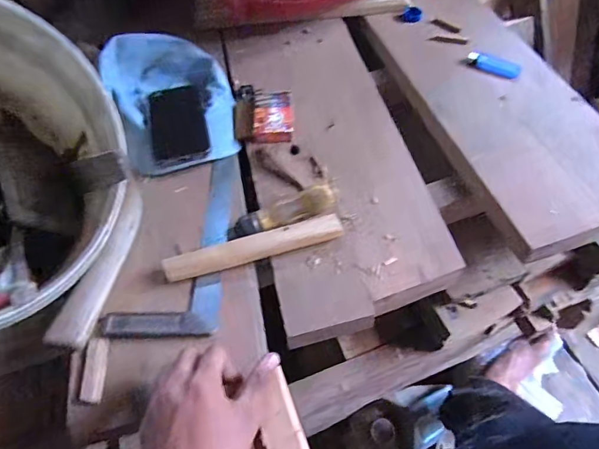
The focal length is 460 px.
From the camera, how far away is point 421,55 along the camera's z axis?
738 mm

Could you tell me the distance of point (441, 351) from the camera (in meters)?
0.658

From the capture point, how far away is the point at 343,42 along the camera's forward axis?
30.00 inches

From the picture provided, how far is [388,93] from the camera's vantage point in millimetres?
817

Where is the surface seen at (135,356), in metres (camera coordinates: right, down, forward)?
(-0.163, 0.131, 0.463)

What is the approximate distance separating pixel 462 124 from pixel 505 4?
19.60 inches

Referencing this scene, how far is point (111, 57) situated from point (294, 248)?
404 mm

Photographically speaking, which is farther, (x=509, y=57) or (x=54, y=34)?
(x=509, y=57)

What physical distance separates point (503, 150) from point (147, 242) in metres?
0.475

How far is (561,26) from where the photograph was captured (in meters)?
0.981

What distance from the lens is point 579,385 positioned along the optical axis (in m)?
1.058

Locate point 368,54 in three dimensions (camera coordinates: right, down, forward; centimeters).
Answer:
(12.6, -31.1, 83.1)

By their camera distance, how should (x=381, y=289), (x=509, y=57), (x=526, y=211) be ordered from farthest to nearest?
(x=509, y=57) → (x=526, y=211) → (x=381, y=289)

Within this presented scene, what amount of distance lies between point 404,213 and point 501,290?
21.3cm

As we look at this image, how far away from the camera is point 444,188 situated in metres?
0.643

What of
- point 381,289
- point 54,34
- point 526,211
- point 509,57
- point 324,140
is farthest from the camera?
point 509,57

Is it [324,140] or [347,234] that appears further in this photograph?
[324,140]

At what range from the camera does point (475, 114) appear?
656mm

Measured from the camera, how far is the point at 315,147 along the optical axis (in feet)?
2.064

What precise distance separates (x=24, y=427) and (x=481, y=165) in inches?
25.27

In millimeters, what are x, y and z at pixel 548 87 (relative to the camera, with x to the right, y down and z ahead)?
(383, -210, 691)

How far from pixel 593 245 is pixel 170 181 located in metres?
0.583

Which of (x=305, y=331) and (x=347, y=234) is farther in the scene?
(x=347, y=234)
